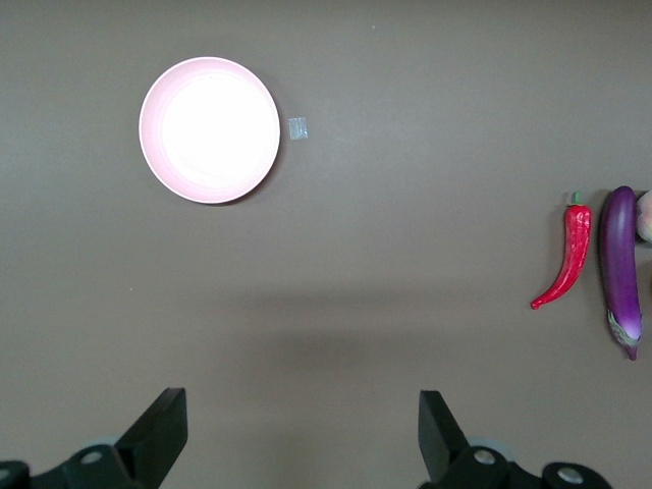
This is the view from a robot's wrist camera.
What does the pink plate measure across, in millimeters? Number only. 198
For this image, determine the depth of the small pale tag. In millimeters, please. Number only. 563
